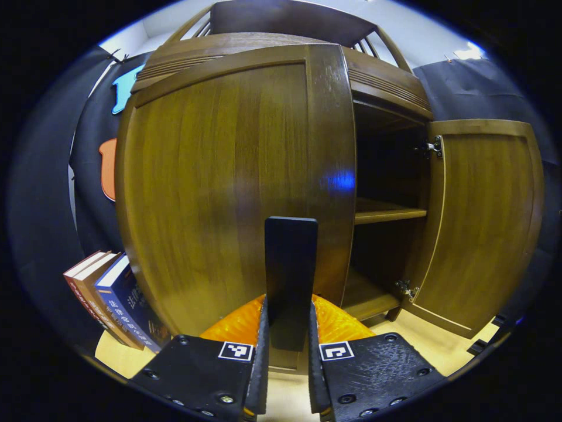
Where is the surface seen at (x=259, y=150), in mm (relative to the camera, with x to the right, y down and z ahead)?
(-17, -52, 133)

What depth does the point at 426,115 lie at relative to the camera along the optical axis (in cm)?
24.7

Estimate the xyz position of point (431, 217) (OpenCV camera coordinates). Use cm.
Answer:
(30.8, 1.3, 29.3)

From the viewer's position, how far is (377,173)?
0.473 metres

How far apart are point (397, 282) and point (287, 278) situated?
1.443 feet

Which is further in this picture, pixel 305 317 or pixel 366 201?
pixel 366 201

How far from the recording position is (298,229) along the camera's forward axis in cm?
9.4

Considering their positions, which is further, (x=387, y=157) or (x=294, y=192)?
(x=387, y=157)

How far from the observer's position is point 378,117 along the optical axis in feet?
0.939

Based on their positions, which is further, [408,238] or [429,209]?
[408,238]

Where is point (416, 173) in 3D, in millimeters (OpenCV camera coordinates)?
(298, -97, 328)

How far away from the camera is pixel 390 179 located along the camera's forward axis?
16.48 inches

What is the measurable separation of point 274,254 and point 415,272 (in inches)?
16.19

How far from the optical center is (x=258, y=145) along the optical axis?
13.2 centimetres

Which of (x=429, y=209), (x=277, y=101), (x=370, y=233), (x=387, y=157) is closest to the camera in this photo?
(x=277, y=101)

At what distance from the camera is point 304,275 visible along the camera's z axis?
9.7 centimetres

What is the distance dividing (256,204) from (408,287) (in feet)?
1.437

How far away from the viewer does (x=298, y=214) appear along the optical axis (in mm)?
146

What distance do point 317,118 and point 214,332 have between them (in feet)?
0.576

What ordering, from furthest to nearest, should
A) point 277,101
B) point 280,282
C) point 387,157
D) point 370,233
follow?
point 370,233 > point 387,157 > point 277,101 > point 280,282

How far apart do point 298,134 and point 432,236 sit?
360mm

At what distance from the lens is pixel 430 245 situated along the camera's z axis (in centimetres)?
29.4

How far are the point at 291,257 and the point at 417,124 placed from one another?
1.336 ft
